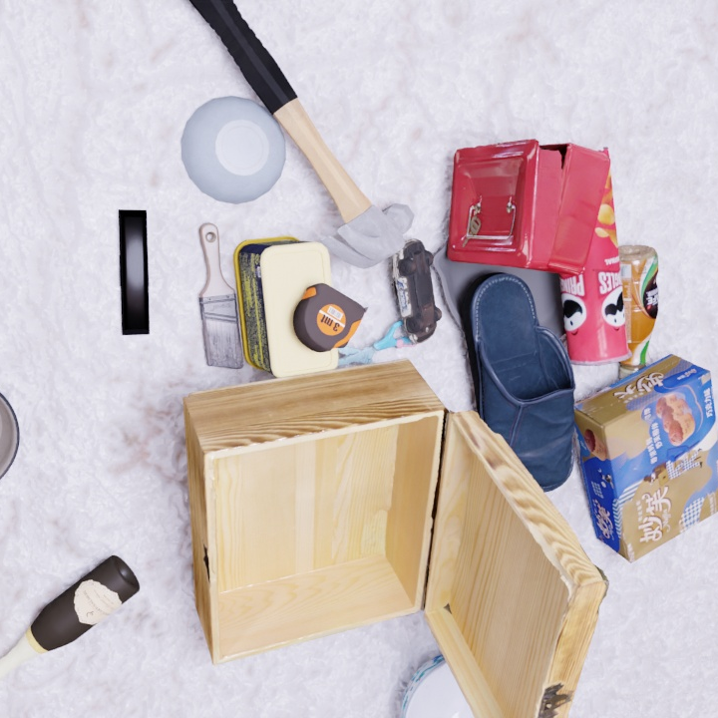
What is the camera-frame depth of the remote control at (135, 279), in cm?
89.7
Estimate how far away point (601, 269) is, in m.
0.978
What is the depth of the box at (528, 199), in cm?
93.1
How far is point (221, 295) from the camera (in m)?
0.924
